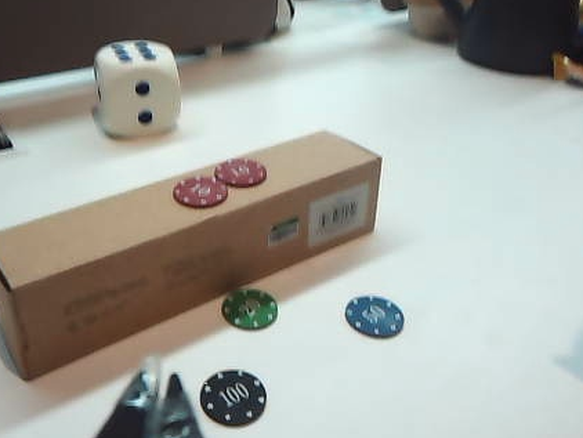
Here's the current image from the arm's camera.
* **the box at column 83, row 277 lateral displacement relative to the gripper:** left: 72 millimetres
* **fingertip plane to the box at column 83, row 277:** 223 millimetres
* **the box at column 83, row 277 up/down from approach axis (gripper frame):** down: 168 millimetres
